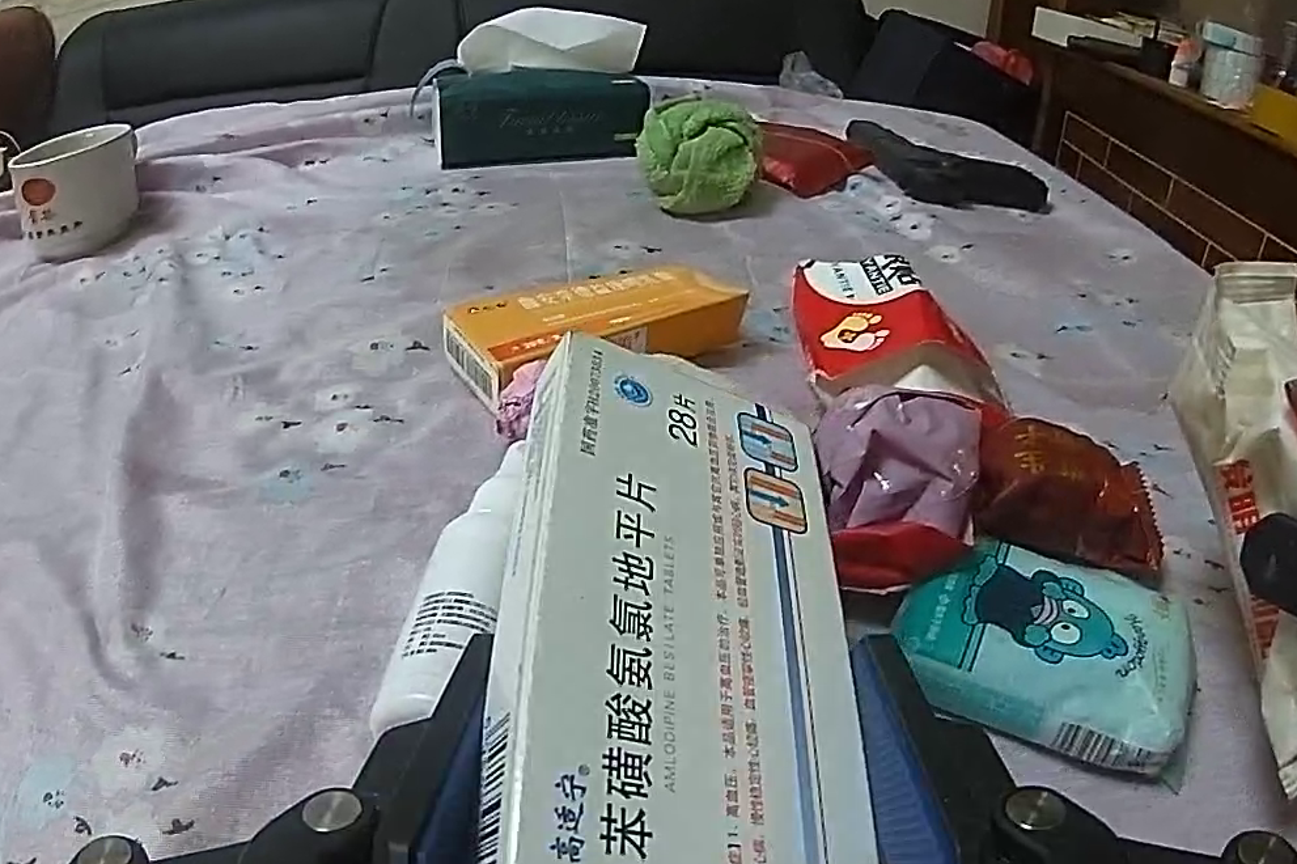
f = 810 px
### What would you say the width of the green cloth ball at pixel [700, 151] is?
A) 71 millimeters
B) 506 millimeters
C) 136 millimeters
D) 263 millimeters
A)

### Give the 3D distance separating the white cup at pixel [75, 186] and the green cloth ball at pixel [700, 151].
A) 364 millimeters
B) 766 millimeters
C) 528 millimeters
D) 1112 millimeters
A)

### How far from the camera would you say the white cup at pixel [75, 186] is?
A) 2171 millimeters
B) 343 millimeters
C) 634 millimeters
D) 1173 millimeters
B)

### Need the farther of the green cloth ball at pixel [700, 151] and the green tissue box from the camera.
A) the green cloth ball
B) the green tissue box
B)

